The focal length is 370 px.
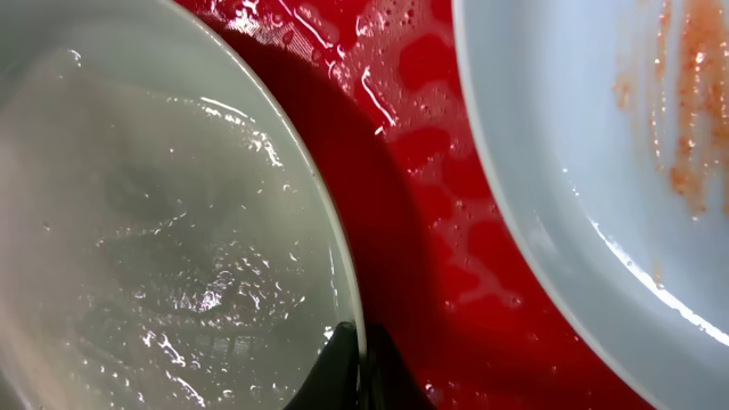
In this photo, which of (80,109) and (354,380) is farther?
(80,109)

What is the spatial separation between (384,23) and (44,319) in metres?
0.15

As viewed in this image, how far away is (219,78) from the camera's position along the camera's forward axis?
0.307 ft

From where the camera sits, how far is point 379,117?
89 mm

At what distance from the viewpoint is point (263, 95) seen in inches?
3.52

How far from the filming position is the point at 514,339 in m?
0.09

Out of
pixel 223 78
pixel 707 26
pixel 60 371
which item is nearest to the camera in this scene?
pixel 707 26

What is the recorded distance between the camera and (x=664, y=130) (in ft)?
0.23

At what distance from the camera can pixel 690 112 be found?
0.07 metres

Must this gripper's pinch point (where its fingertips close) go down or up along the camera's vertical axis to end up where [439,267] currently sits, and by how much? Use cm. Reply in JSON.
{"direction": "up", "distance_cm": 1.9}

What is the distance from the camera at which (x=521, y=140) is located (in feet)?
0.26

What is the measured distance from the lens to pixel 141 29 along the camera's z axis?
0.10 m

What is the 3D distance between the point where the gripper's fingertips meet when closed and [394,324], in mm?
10

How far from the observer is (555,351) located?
0.09m

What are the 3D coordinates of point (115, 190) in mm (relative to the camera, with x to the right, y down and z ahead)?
(-75, -4, 112)

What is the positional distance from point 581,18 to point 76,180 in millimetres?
143

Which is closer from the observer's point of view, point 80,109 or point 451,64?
point 451,64

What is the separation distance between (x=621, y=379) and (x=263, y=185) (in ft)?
0.31

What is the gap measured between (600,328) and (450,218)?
0.04 metres

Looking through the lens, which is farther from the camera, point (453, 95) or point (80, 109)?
point (80, 109)

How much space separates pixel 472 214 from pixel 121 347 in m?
0.12

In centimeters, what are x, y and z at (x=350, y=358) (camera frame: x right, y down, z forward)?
(-0.2, 3.1, 7.3)

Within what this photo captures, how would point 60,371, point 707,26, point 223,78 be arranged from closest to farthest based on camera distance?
point 707,26
point 223,78
point 60,371

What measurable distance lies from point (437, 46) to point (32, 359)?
0.17 metres

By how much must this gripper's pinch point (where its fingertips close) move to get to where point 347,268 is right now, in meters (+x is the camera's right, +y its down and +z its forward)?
(-0.003, -0.019, -0.004)

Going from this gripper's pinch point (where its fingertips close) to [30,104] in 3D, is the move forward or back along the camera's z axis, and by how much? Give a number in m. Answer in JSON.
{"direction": "forward", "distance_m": 0.022}

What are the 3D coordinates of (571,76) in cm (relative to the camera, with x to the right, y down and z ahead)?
(4.2, -2.5, 7.3)
